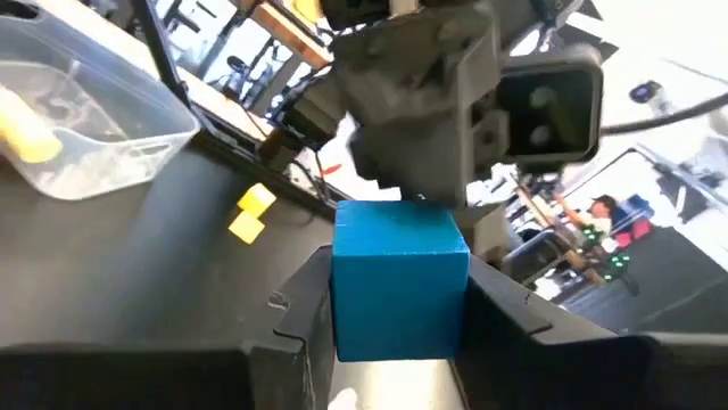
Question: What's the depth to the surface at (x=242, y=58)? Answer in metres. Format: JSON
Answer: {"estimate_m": 2.45}

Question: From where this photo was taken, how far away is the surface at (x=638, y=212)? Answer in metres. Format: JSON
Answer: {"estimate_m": 3.81}

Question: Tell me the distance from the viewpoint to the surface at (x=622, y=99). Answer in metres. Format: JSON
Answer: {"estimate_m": 4.39}

